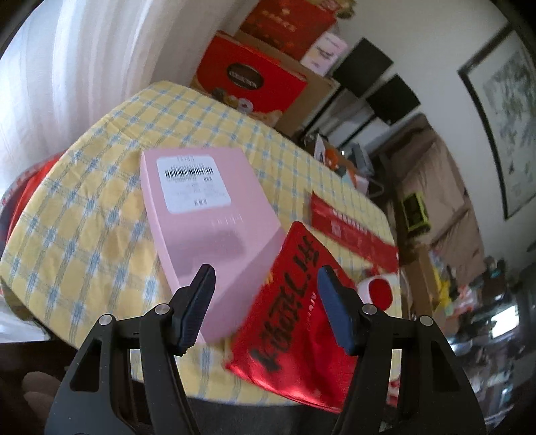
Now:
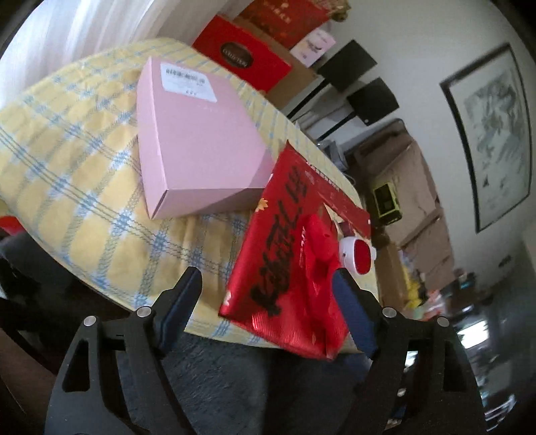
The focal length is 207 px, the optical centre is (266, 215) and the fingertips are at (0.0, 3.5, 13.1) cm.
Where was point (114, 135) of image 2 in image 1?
[135, 258]
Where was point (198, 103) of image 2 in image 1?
[211, 218]
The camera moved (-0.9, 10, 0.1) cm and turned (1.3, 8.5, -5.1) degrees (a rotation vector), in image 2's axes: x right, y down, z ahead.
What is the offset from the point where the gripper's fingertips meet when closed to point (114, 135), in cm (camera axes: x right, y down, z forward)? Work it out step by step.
In image 1: (135, 258)
Lens distortion: too large to triangulate
Depth ≈ 13.2 cm
Right of the camera ≈ -13.0 cm
Down from the camera ≈ -6.9 cm
Offset = (right, down, depth) - fingertips = (-13.0, -6.9, 13.2) - (0.0, 3.5, 13.1) = (-13.0, -10.4, 0.1) cm
If I closed now, would that point be between the fingertips? no
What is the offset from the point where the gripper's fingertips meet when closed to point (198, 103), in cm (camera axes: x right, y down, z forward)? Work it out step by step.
In image 1: (211, 218)
Lens distortion: too large to triangulate
Depth ≈ 15.8 cm
Right of the camera ≈ -6.1 cm
Down from the camera ≈ -10.0 cm
Offset = (right, down, depth) - fingertips = (-6.1, -10.0, 15.8) - (0.0, 3.5, 13.1) = (-6.1, -13.5, 2.7) cm
If I closed now, would that point be between the fingertips? no
